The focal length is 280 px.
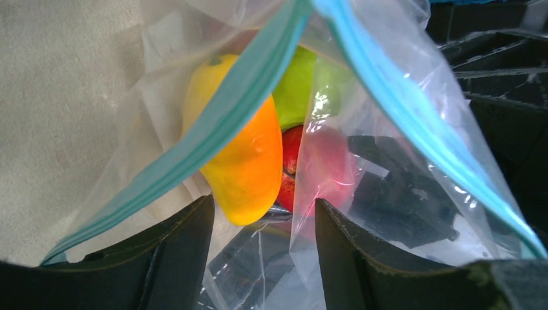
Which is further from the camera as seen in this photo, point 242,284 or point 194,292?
point 242,284

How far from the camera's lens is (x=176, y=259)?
0.092 m

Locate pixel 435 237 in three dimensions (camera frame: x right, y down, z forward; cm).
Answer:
(16.6, 8.6, 29.0)

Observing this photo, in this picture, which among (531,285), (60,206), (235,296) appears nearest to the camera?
(531,285)

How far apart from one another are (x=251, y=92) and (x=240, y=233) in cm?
15.8

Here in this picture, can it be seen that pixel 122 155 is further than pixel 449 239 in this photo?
No

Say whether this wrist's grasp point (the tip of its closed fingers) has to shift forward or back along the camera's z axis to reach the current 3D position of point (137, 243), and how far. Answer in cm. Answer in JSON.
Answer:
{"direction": "back", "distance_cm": 6.5}

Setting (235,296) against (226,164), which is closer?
(226,164)

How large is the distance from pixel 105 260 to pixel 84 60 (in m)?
0.101

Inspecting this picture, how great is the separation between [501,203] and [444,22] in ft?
0.511

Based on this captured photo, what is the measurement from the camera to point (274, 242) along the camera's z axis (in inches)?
12.49

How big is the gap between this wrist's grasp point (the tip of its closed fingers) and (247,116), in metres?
0.048

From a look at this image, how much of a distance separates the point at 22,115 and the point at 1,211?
0.042m

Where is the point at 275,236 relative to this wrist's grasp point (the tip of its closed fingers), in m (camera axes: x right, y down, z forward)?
(0.005, 0.067, 0.167)

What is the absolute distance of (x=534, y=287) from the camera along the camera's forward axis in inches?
1.24

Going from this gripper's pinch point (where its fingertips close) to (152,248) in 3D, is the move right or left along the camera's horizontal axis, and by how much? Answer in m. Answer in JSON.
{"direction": "left", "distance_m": 0.028}

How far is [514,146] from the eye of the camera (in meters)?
0.151

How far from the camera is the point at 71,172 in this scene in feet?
0.440

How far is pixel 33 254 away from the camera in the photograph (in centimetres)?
13.2

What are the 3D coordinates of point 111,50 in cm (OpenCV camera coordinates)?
(-8.0, -5.1, 13.2)

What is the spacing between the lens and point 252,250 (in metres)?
0.289

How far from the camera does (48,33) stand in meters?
0.112

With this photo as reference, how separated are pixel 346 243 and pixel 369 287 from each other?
24 mm

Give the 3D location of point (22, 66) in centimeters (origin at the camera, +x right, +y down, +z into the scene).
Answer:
(-10.1, -3.5, 10.9)

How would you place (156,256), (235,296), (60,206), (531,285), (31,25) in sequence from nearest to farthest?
(531,285)
(156,256)
(31,25)
(60,206)
(235,296)

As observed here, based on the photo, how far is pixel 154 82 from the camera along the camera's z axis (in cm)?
15.5

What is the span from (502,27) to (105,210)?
0.975ft
